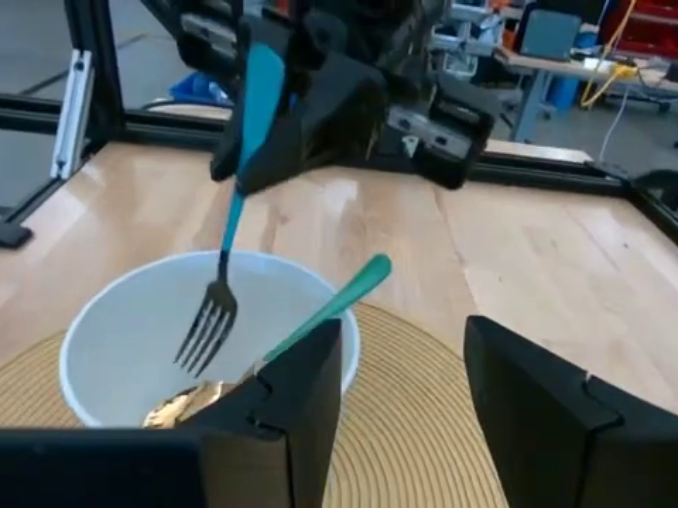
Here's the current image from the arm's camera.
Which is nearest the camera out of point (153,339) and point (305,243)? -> point (153,339)
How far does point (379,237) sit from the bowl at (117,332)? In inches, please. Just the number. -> 10.9
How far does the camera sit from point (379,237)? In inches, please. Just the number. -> 18.8
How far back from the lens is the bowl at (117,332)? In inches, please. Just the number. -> 10.6
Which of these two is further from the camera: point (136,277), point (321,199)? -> point (321,199)
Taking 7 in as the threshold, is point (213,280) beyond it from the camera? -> Yep.
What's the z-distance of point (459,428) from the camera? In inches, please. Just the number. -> 11.6
